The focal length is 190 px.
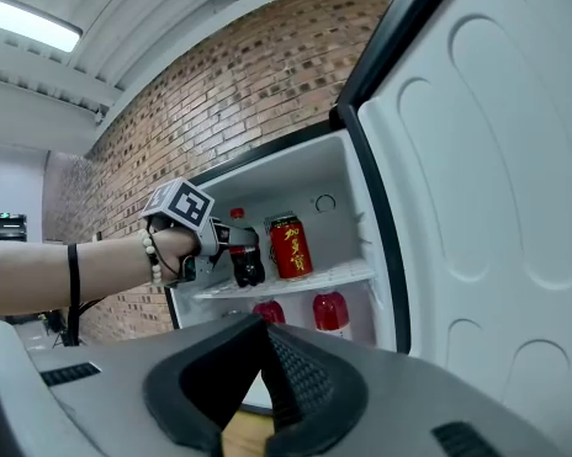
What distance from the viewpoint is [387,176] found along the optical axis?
0.14 metres

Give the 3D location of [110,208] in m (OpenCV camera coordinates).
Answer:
(-1.329, -0.150, 1.068)

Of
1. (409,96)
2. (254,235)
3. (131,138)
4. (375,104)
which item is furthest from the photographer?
(131,138)

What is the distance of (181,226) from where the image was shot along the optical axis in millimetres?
234

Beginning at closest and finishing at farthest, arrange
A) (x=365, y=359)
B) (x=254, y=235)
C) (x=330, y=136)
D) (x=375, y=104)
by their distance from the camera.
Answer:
(x=365, y=359)
(x=375, y=104)
(x=330, y=136)
(x=254, y=235)

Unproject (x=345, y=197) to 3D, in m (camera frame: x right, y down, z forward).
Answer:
(0.136, -0.070, 0.413)

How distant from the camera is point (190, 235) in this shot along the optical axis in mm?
240

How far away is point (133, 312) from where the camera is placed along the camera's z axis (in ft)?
3.25

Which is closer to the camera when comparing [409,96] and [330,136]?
[409,96]

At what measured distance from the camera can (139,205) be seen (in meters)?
0.93

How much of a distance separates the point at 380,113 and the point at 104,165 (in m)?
1.94

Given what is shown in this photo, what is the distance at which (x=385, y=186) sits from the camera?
0.15m

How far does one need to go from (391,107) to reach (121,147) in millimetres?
1665

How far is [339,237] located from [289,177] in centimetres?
18.1

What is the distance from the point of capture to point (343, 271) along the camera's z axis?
0.31 metres

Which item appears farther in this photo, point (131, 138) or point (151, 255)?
point (131, 138)

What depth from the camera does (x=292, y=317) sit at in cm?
43.7

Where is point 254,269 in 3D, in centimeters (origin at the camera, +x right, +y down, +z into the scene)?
(-6.0, 7.9, 35.1)

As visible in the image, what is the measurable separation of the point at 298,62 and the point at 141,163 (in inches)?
41.48

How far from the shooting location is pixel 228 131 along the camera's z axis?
74.3cm

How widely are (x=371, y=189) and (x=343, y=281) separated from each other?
5.89 inches

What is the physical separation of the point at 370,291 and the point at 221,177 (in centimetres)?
34.2

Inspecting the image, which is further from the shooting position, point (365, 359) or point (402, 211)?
point (402, 211)
